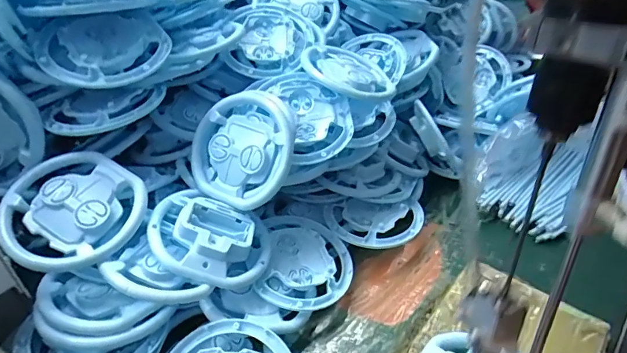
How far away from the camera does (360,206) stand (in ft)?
1.56

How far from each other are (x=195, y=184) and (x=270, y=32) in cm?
19.6

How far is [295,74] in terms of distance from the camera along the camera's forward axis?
0.44m

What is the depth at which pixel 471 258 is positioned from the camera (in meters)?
0.44

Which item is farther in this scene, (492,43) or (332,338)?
(492,43)

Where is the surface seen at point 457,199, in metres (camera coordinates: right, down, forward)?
(0.171, 0.028, 0.506)

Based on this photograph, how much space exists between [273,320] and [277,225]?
0.333 ft

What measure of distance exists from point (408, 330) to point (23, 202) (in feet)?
1.07

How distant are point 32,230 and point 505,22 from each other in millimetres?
699

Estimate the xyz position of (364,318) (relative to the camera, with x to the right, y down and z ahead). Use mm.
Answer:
(46, 128, 391)

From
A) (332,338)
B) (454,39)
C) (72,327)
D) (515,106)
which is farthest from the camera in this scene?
(454,39)

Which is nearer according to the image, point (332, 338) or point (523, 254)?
point (332, 338)

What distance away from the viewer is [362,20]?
0.55m

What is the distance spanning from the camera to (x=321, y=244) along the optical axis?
42.2 cm

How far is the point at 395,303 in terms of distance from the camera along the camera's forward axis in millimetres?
403

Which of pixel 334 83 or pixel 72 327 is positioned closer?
pixel 72 327

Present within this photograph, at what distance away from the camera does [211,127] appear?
407mm

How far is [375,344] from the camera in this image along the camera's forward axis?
0.37 m

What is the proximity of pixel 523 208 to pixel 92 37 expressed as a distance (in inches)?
18.18

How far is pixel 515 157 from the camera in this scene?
1.643 feet

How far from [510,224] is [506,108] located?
16.4 cm

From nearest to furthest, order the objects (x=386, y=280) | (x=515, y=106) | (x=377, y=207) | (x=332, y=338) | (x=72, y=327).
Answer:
1. (x=72, y=327)
2. (x=332, y=338)
3. (x=386, y=280)
4. (x=377, y=207)
5. (x=515, y=106)

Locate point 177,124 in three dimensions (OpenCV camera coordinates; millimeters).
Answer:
(-141, -55, 451)
